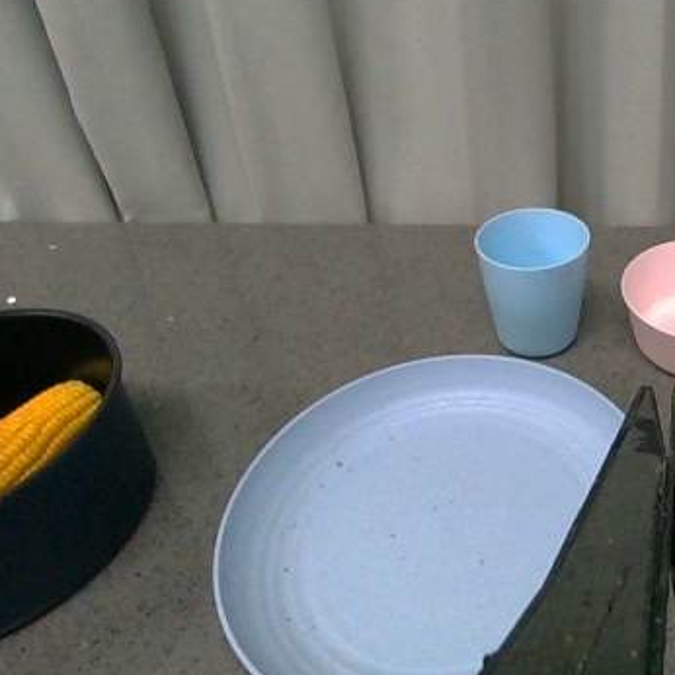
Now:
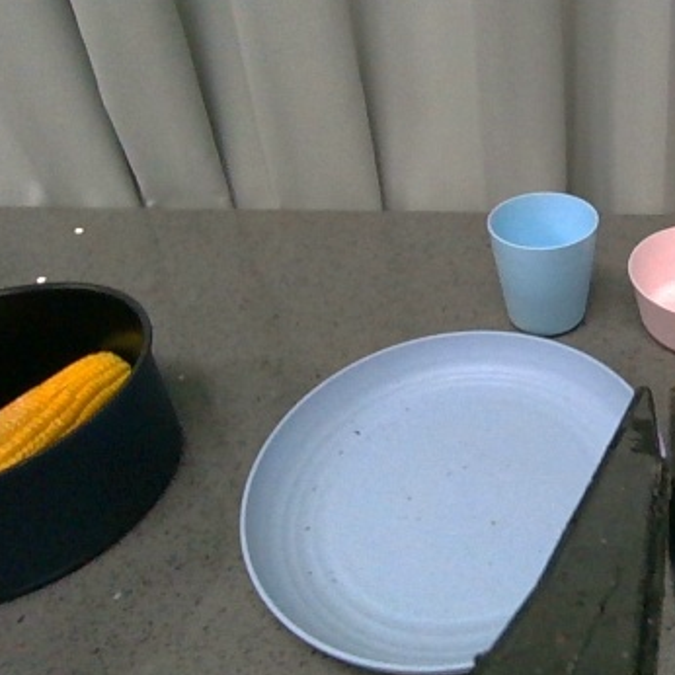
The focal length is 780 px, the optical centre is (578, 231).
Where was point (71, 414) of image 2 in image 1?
[36, 449]
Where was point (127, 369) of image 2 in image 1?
[97, 399]
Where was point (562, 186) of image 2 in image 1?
[553, 197]
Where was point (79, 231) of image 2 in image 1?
[52, 247]
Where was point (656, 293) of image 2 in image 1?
[650, 311]
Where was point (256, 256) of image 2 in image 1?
[236, 272]
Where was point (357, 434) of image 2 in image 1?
[339, 465]
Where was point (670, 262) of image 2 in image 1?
[664, 278]
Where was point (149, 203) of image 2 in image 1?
[126, 217]
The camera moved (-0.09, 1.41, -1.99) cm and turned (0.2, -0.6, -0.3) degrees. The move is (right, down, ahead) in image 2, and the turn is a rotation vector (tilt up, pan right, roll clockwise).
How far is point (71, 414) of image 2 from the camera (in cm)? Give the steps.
Same point in image 1: (36, 449)
Lens distortion: too large to triangulate
Depth by eye ≈ 44.1 cm
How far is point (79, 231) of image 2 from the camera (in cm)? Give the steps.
Same point in image 1: (52, 247)
Lens distortion: small
Corrected for the turn = (52, 247) rotated by (-0.2, 0.6, 0.3) degrees = (64, 247)
Parallax in y = 247 − 231 = 16 px
Pixels from centre = 247 − 231 = 16 px
Depth = (focal length × move down − pixels from centre × move ahead) / parallax = (780 × 1.41 − 16 × (-1.99)) / 16 = (1099.8 − (-31.84)) / 16 = 1131.64 / 16 = 70.7 cm
